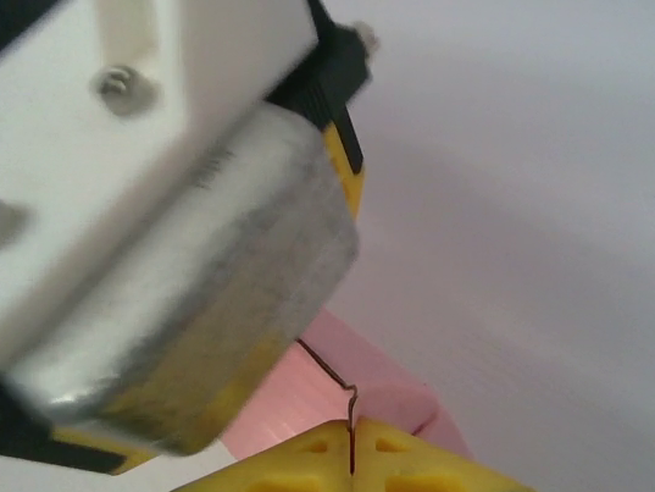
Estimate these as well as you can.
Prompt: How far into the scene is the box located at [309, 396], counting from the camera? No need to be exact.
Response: approx. 0.11m

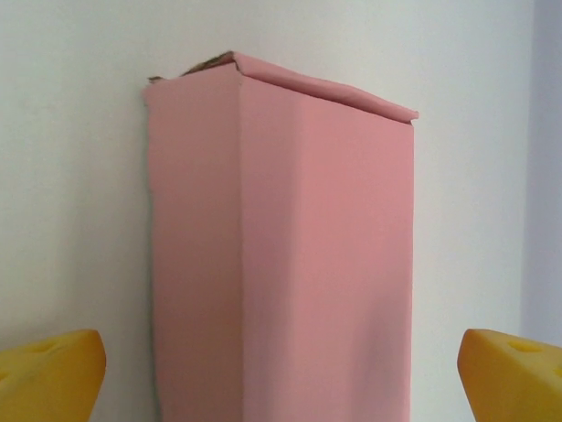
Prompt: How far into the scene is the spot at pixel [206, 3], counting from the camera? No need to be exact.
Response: approx. 0.13m

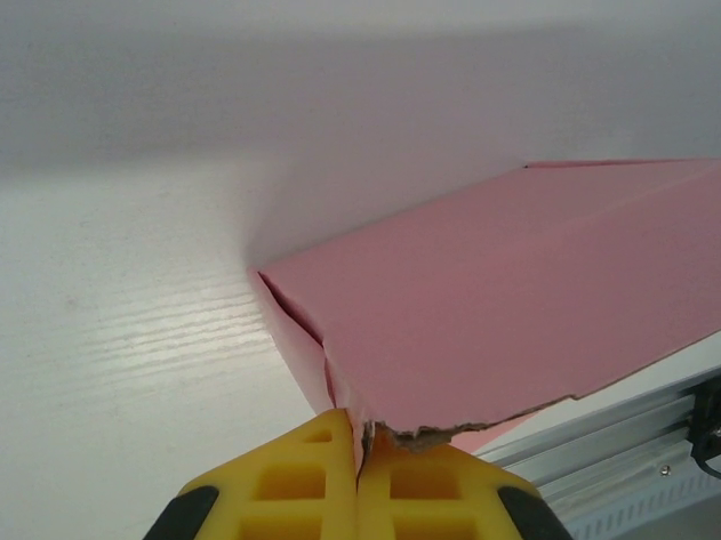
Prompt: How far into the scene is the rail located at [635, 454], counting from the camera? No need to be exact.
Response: approx. 0.36m

